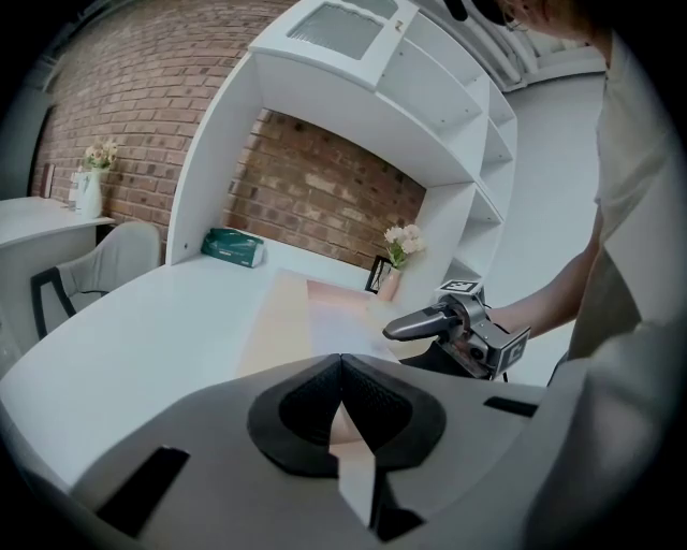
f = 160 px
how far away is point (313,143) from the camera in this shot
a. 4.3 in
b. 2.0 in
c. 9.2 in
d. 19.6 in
d. 19.6 in
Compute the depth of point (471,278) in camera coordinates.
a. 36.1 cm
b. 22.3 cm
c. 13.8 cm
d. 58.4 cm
d. 58.4 cm
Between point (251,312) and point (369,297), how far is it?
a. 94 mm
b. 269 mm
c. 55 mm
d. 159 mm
b. 269 mm
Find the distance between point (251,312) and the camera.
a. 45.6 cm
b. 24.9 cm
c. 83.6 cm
b. 24.9 cm
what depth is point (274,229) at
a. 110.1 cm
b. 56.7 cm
b. 56.7 cm
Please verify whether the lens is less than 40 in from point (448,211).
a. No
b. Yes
b. Yes
